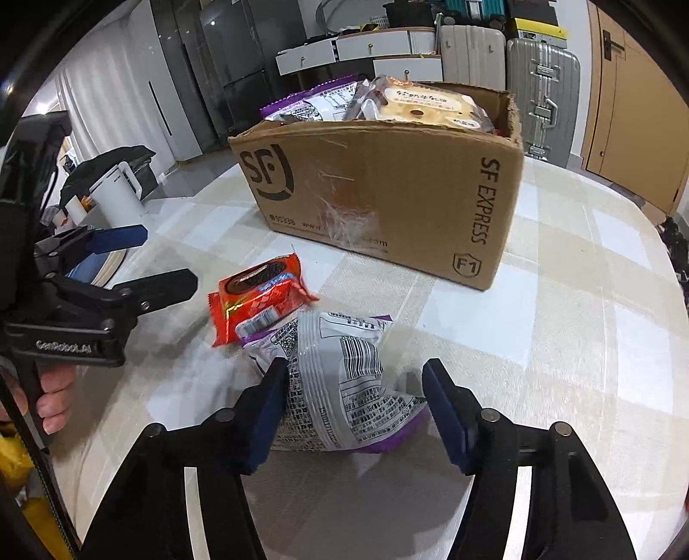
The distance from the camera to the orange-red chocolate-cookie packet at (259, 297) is 16.2 centimeters.
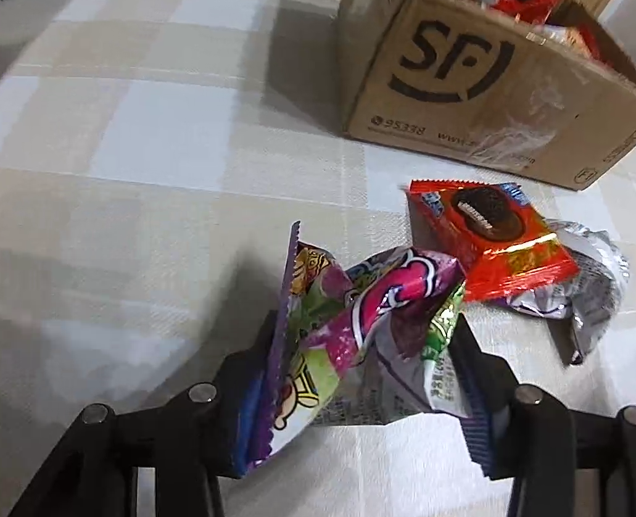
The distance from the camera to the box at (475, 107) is 21.8 centimeters.
